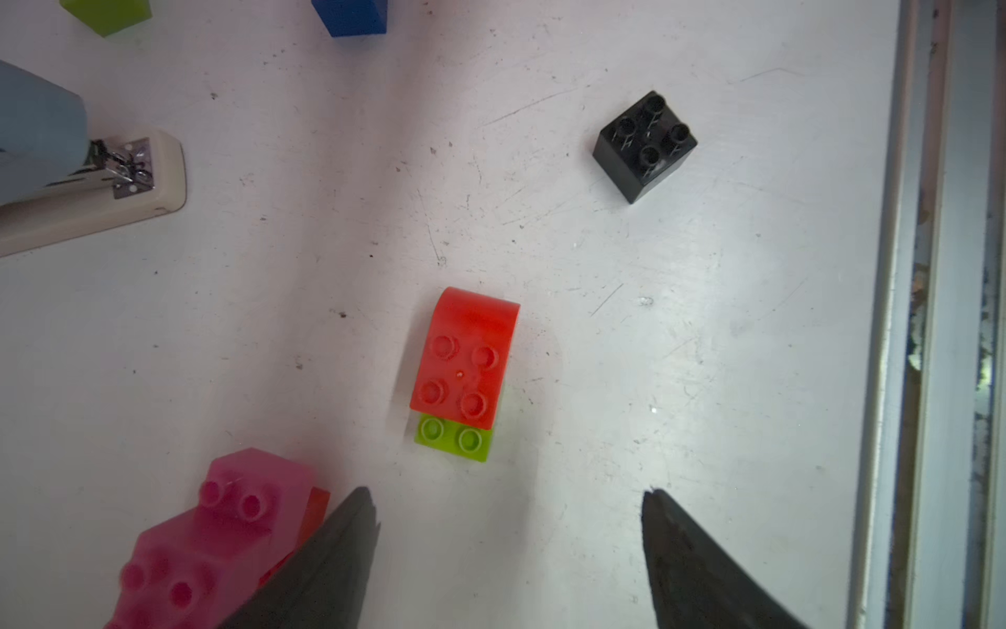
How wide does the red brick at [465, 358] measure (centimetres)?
3.2 cm.

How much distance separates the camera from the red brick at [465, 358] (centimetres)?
13.4 cm.

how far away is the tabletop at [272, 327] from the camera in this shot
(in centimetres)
17.5 cm.

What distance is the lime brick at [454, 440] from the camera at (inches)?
5.7 in.

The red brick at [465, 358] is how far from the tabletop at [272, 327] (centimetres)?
10.9 cm.

